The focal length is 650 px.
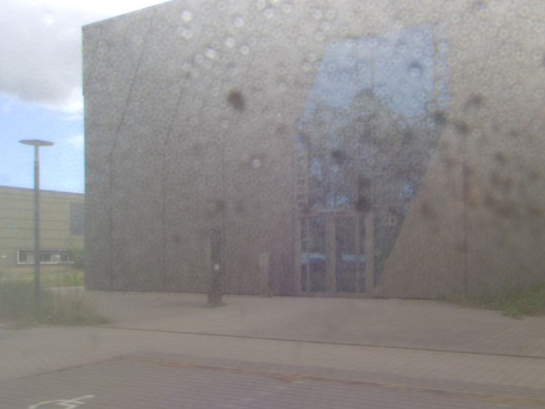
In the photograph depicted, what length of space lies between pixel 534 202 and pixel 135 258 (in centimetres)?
1424

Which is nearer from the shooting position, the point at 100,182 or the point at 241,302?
the point at 241,302

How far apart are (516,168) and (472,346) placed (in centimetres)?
776

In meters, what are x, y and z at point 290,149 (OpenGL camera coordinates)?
(0.58, 1.63, -20.55)

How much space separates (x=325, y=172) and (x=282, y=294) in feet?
86.4

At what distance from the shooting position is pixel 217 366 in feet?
29.3

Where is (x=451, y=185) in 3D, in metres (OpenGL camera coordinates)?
(4.84, 0.48, -17.40)

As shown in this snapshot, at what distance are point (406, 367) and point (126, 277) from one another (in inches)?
685

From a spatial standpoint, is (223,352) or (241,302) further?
(241,302)

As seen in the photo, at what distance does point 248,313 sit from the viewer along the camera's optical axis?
1581 centimetres

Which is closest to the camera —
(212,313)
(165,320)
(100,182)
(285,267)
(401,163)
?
(165,320)

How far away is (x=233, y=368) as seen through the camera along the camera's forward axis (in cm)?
882

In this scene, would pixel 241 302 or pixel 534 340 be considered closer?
pixel 534 340

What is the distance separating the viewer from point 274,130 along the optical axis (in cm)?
2101

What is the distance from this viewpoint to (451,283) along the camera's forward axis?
678 inches

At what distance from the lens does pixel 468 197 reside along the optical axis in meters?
17.1

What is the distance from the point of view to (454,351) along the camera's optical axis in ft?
31.4

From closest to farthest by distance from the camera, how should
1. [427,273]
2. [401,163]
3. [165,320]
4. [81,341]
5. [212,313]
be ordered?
1. [81,341]
2. [165,320]
3. [212,313]
4. [427,273]
5. [401,163]

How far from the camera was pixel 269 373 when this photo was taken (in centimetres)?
840

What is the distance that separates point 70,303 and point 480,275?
1028 cm

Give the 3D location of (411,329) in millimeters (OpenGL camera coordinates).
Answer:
(2615, -2268, -11996)

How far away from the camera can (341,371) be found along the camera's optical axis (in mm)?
8347

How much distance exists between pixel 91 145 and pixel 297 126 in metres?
9.48
